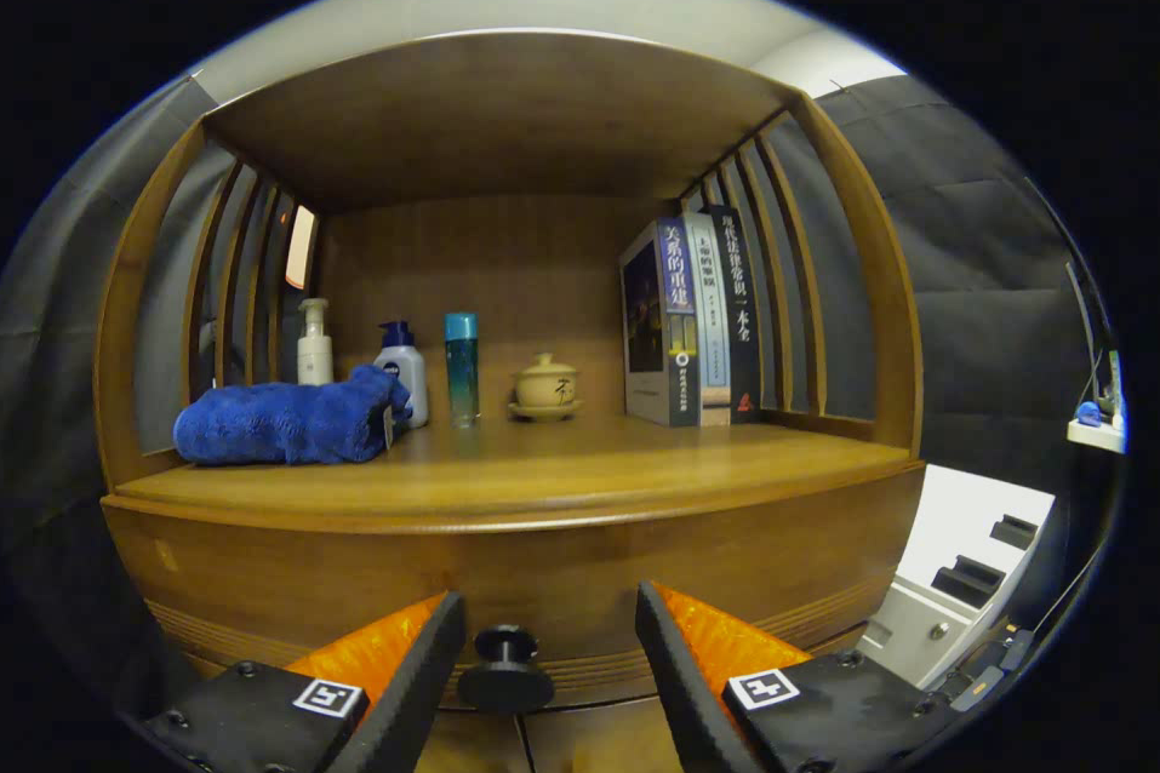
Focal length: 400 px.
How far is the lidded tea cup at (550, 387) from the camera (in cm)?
44.5
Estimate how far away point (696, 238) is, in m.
0.330
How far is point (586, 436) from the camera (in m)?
0.331
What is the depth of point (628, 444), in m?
0.288
